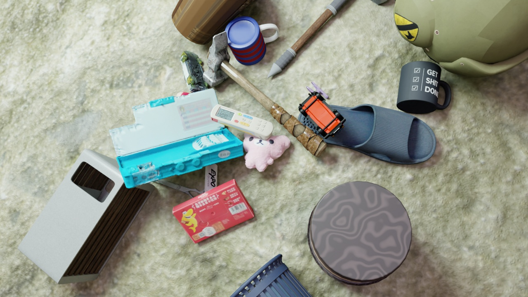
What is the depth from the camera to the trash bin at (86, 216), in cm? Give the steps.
Opposite edges: (117, 163), (43, 271)
Real size parallel to the image plane ≈ 26.3 cm
Size in the image = √((117 − 43)² + (271 − 163)²) = 131 px
Focal length ≈ 380 px
Distance = focal length × real size ÷ size in the image = 380 × 26.3 ÷ 131 = 76.3 cm
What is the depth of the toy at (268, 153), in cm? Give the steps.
Opposite edges: (242, 144), (290, 144)
Real size parallel to the image plane ≈ 9.5 cm
Size in the image = 290 − 242 = 48 px
Distance = focal length × real size ÷ size in the image = 380 × 9.5 ÷ 48 = 75.2 cm
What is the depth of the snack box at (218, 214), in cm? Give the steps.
Opposite edges: (182, 227), (245, 197)
Real size parallel to the image plane ≈ 13.5 cm
Size in the image = √((245 − 182)² + (227 − 197)²) = 70 px
Distance = focal length × real size ÷ size in the image = 380 × 13.5 ÷ 70 = 73.3 cm
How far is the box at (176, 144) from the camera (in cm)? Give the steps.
Opposite edges: (121, 174), (241, 141)
Real size parallel to the image plane ≈ 24.4 cm
Size in the image = √((241 − 121)² + (174 − 141)²) = 124 px
Distance = focal length × real size ÷ size in the image = 380 × 24.4 ÷ 124 = 74.8 cm
